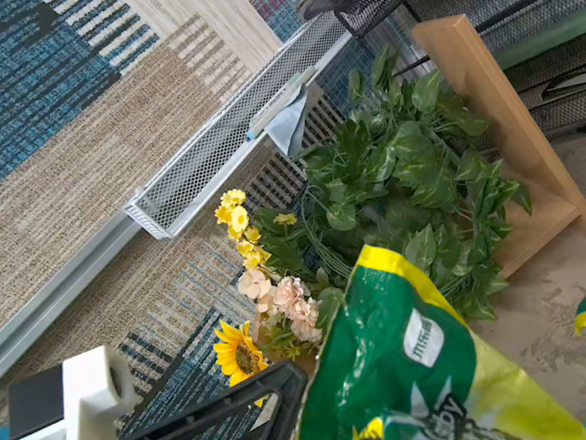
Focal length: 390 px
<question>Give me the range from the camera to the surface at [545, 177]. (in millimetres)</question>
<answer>About 392 mm.</answer>
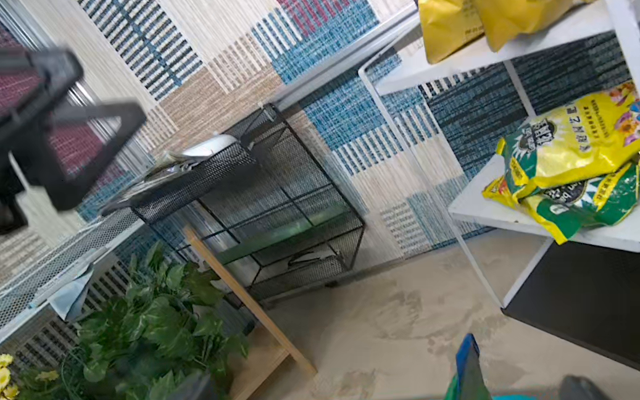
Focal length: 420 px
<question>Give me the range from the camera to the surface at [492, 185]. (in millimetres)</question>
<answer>About 450 mm.</answer>
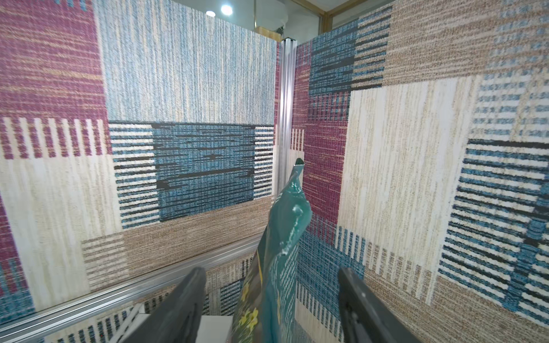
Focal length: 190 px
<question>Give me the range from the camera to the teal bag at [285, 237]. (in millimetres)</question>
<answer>About 121 mm.</answer>
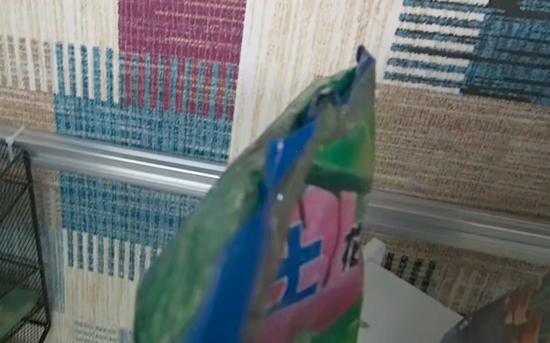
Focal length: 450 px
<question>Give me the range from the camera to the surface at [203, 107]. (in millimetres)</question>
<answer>About 495 mm.</answer>
